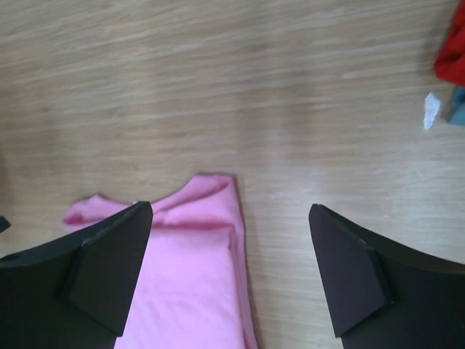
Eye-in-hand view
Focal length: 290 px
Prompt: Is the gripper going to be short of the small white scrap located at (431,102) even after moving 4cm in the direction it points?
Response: Yep.

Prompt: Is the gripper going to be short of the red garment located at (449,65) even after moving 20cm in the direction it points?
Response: Nope.

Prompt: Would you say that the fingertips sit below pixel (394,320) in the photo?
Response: Nope.

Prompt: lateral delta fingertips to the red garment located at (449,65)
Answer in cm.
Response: 15.4cm right or so.

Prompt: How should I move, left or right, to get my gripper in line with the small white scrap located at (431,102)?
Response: Right.

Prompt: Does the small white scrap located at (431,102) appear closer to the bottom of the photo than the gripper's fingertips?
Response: Nope.

